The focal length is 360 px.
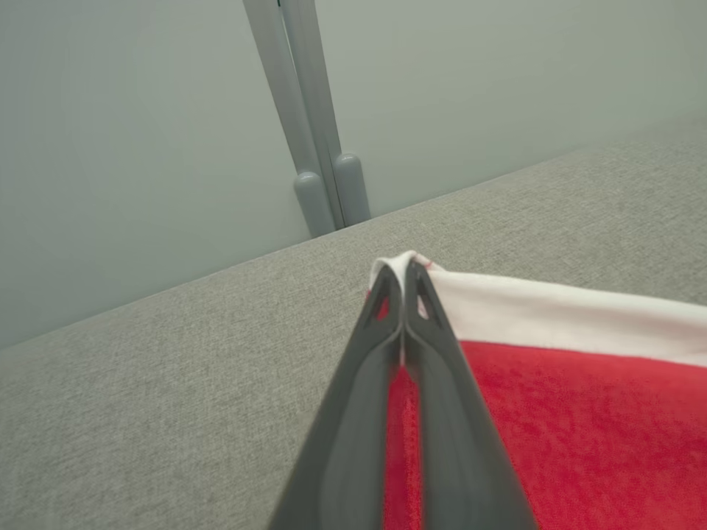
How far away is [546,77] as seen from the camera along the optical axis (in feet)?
1.70

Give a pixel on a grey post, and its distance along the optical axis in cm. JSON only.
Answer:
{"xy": [304, 135], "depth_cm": 47.6}

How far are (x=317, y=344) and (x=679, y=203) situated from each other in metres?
0.24

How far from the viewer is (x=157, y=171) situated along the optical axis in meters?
0.44

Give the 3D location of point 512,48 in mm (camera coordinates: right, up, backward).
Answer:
(224, 307, -469)

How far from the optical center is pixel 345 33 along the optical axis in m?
0.41

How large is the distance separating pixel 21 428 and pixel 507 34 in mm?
603

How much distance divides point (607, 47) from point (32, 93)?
74.8 cm

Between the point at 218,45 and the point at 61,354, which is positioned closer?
the point at 61,354

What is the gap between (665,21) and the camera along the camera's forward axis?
1.645 feet

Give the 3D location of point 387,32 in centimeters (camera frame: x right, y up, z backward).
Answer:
(4.2, 28.2, -41.8)

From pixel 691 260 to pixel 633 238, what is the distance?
0.03 m

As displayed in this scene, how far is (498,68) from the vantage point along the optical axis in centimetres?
48.6

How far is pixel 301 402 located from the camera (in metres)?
0.16

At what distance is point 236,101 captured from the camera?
1.368 ft

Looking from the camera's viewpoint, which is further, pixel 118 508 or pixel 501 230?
pixel 501 230

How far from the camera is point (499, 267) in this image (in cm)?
19.3

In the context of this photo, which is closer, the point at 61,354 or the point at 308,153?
the point at 61,354
